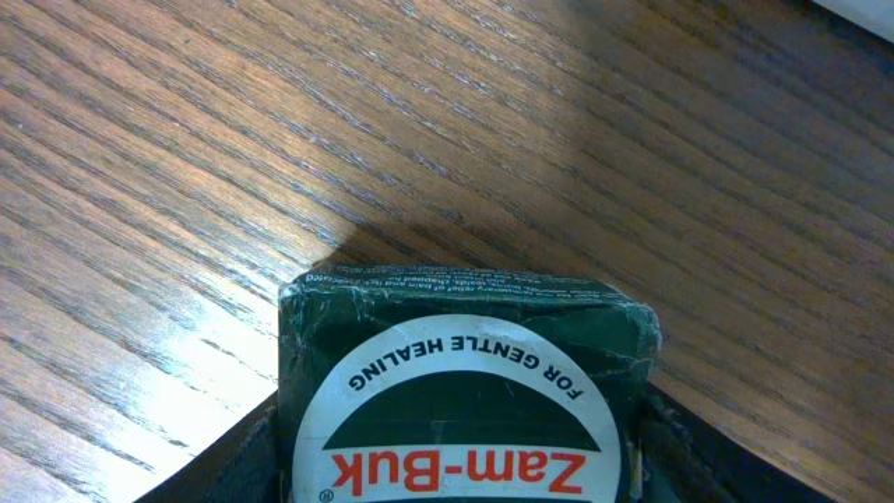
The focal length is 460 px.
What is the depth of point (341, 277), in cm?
7.5
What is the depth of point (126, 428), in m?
0.097
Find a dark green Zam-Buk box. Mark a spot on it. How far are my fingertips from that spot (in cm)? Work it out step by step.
Where the fingertips would meet: pixel (441, 416), depth ≈ 9.5 cm
Dark green Zam-Buk box: pixel (464, 372), depth ≈ 6.9 cm
Forward = object depth - fingertip depth = 6.9 - 9.5 = -2.6 cm
Right of the fingertips ≈ 0.3 cm
Down from the fingertips ≈ -1.6 cm
Distance = √(forward² + right² + down²) = √((-2.6)² + 0.3² + (-1.6)²) = 3.1 cm
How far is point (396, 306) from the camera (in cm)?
6.8
